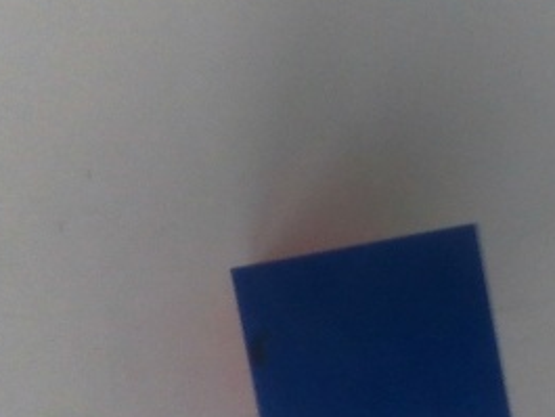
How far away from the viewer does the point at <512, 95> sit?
Depth: 33.7 centimetres.
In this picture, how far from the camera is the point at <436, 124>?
About 33.5 centimetres from the camera.
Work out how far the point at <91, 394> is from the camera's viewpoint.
32.2 centimetres, roughly.
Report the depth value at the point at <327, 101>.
I'd estimate 33.5 centimetres.
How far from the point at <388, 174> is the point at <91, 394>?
The distance is about 12.6 centimetres.
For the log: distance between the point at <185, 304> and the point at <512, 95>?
About 13.7 centimetres, straight-line.
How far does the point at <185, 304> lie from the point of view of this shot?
Roughly 32.6 centimetres.
